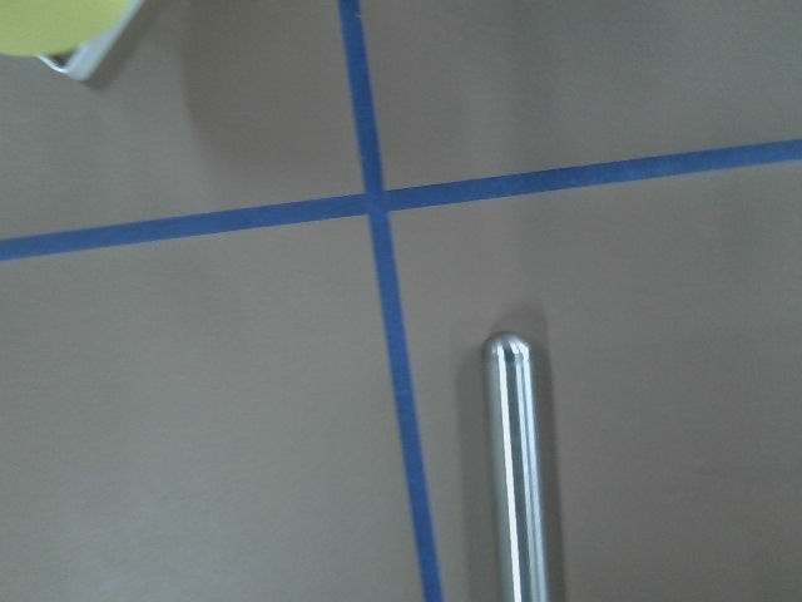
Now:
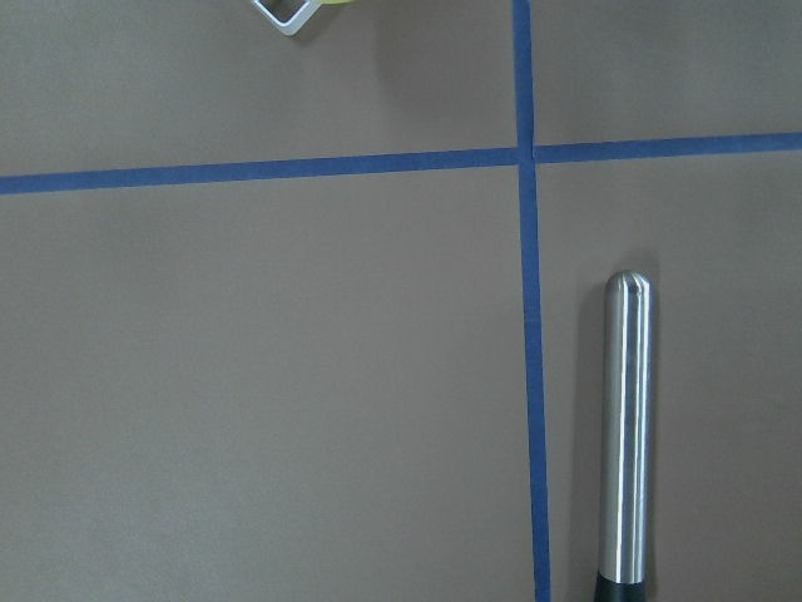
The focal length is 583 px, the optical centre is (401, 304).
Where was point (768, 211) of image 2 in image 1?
[672, 247]
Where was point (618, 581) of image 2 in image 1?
out of view
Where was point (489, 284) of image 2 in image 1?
[346, 356]
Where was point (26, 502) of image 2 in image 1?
out of view
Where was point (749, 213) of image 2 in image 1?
[649, 251]
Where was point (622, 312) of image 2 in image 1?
[502, 381]
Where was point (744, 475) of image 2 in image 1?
[667, 556]
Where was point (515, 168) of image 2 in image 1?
[365, 218]
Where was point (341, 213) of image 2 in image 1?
[164, 286]
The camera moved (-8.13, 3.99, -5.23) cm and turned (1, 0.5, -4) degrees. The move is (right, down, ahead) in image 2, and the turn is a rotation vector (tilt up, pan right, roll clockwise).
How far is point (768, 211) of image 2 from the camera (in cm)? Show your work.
Match in image 1: (672, 247)
Lens distortion: small
Without the rotation = (672, 247) rotated by (-1, -0.5, 4) degrees = (668, 276)
Disparity in x = 668 − 768 = -100 px
Pixels from centre = 668 − 401 = 267 px
Depth = (focal length × move right − pixels from centre × move ahead) ÷ disparity = (583 × (-8.13) − 267 × (-5.23)) ÷ (-100) = (-4739.79 − (-1396.41)) ÷ (-100) = -3343.38 ÷ (-100) = 33.4 cm
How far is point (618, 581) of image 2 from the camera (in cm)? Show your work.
Match in image 1: out of view, so can't triangulate
Depth by eye ≈ 33.7 cm
